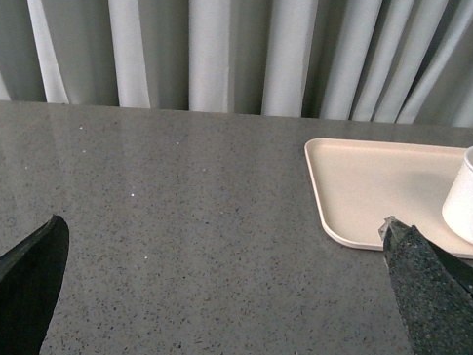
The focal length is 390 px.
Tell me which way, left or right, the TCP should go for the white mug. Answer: Right.
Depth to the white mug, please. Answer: Approx. 0.396 m.
